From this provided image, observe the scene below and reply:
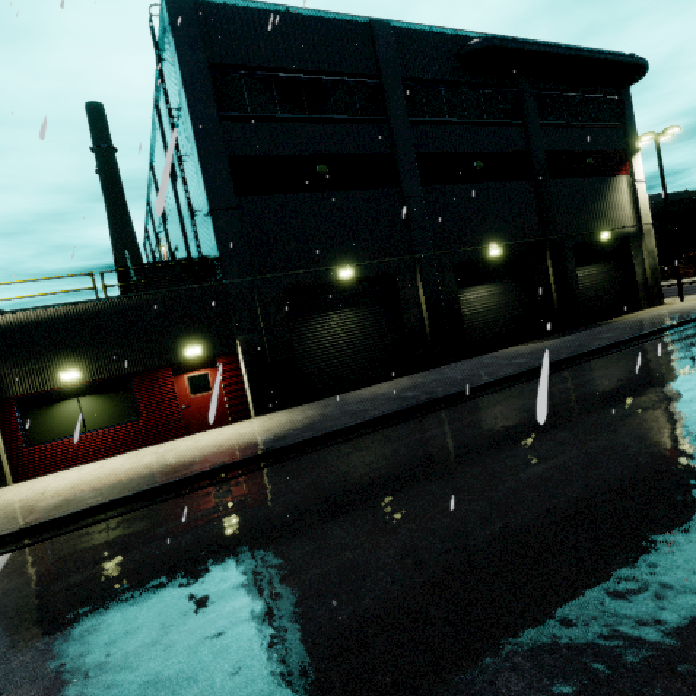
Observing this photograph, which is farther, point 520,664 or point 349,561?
point 349,561

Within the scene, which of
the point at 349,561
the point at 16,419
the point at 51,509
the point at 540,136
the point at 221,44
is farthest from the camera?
the point at 540,136

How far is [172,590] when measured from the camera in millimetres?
6520

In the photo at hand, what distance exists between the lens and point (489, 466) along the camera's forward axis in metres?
8.36

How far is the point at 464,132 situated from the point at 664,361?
1364 centimetres

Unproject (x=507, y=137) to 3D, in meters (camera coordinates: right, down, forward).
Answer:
(7.88, -10.39, 22.26)

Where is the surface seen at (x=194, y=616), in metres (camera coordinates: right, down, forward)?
(-1.80, 3.18, 5.77)

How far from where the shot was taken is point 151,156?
29359 millimetres

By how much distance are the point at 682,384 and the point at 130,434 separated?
15869 mm

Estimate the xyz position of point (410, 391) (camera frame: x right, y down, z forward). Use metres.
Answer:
(2.17, 1.45, 15.74)

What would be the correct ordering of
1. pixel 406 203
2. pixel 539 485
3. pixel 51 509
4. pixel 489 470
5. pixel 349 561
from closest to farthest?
1. pixel 349 561
2. pixel 539 485
3. pixel 489 470
4. pixel 51 509
5. pixel 406 203

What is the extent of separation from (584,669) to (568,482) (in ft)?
12.1

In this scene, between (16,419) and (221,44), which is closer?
(16,419)

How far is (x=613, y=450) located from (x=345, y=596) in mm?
5320

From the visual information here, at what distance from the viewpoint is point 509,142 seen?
22.3m

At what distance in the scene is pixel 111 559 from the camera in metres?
7.99

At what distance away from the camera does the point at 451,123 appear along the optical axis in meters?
20.9

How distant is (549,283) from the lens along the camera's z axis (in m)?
23.2

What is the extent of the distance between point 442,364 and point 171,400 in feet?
35.7

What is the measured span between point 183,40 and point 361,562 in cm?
1770

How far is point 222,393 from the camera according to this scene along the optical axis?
1683cm

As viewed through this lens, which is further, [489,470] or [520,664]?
[489,470]

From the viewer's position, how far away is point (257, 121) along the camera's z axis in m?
17.4
